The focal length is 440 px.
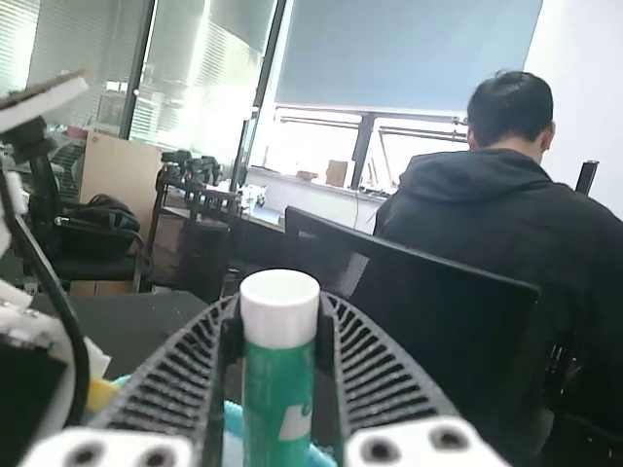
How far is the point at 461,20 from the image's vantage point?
7.252 ft

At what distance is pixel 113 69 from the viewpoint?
8.910ft

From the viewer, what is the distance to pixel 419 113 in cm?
232.5

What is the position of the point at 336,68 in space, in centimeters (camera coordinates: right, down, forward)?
(18.8, -98.6, 270.8)

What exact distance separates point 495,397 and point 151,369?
71.0cm

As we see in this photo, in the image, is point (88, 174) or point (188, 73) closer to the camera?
point (88, 174)

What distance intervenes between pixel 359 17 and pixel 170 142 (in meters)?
1.466

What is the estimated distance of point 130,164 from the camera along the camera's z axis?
6.860 feet

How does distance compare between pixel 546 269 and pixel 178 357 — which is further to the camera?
pixel 546 269

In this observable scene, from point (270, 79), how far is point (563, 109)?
73.26 inches

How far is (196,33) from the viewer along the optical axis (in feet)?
9.646

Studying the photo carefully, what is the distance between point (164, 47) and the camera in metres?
2.853

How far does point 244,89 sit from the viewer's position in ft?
10.488

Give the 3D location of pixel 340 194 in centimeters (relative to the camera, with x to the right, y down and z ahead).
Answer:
(20.4, -20.6, 258.6)

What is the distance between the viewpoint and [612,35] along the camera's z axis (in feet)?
5.830

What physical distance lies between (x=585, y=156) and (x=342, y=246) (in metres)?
1.542

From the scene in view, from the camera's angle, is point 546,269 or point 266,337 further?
point 546,269

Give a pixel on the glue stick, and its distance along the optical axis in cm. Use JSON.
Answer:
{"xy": [279, 370], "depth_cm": 12.2}
